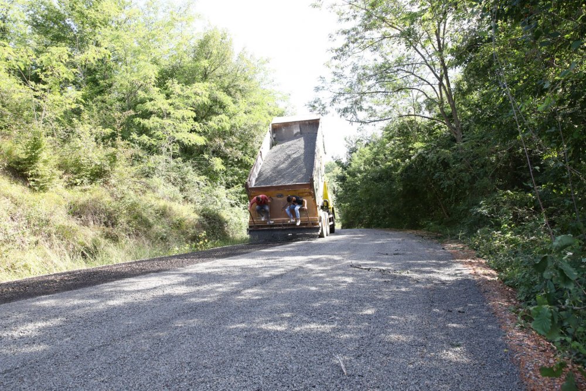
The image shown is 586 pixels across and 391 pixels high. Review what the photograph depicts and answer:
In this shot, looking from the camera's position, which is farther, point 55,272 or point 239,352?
point 55,272

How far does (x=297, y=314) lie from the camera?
3.34 meters

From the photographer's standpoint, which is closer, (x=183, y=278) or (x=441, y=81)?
(x=183, y=278)

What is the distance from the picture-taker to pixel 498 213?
7.53 metres

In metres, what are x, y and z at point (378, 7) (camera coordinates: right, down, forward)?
(3.34, -7.29, 13.70)

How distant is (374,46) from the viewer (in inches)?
584

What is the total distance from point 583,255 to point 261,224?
29.5ft

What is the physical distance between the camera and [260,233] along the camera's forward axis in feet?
37.2

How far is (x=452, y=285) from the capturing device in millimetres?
4496

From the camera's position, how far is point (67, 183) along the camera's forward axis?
10.0 m

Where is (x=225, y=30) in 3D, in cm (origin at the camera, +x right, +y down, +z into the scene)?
(-372, -913, 1953)

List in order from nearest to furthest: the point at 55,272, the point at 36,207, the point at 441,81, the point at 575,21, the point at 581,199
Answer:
the point at 575,21
the point at 581,199
the point at 55,272
the point at 36,207
the point at 441,81

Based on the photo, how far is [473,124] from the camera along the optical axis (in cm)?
1112

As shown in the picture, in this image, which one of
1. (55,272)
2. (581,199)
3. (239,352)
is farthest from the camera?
(55,272)

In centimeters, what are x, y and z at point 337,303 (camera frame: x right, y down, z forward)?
(47, 113, 370)

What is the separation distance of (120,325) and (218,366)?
134cm

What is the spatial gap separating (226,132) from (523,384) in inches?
683

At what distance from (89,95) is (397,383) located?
16716 mm

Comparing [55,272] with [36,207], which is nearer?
[55,272]

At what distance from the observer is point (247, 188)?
11.3m

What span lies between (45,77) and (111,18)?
16.8 ft

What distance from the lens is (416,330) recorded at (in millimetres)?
2918

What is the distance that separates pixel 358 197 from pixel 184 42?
51.6 feet
